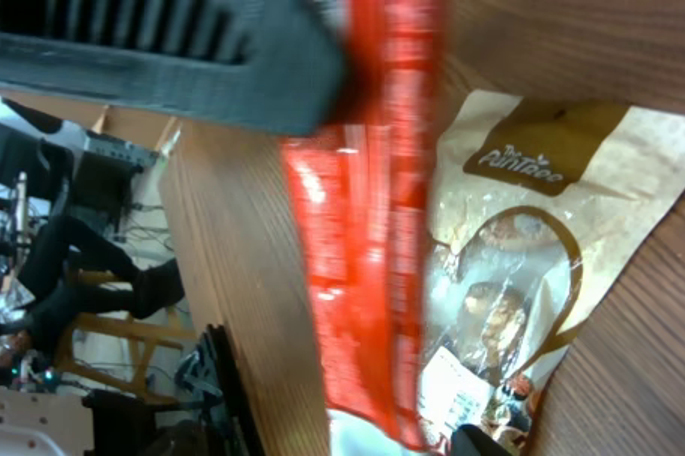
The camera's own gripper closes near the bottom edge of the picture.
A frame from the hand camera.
Is the target, the white printed label seen at [454, 390], left or right of where the fingers are? Tell me briefly. -> My answer: right.
Project the fingertip-to-white printed label seen at [454, 390] vector onto the approach axis: how long is it, in cm? A rough figure will do. Tell me briefly. -> Roughly 15 centimeters ahead of the tips.
